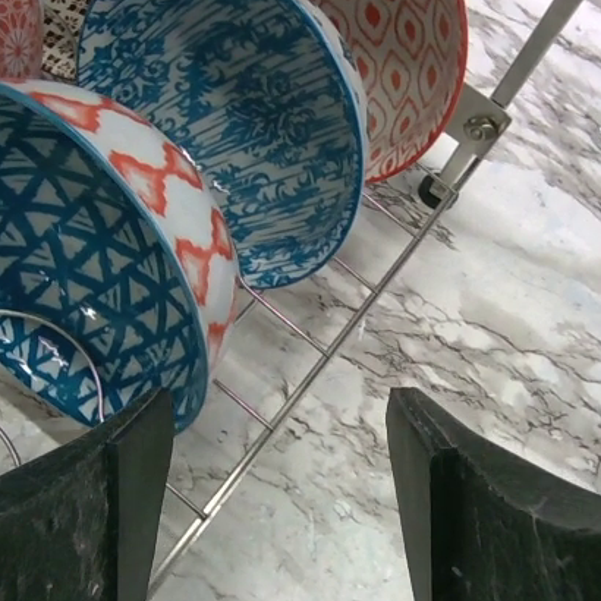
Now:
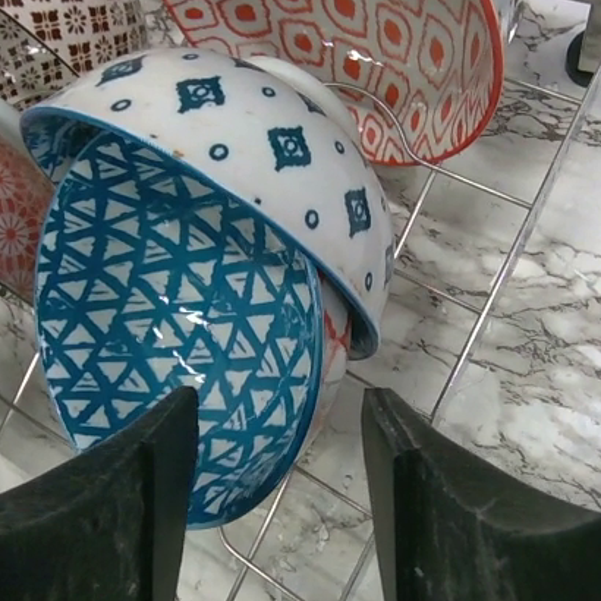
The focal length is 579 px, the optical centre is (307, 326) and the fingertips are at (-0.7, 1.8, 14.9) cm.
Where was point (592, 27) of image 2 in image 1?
[448, 168]
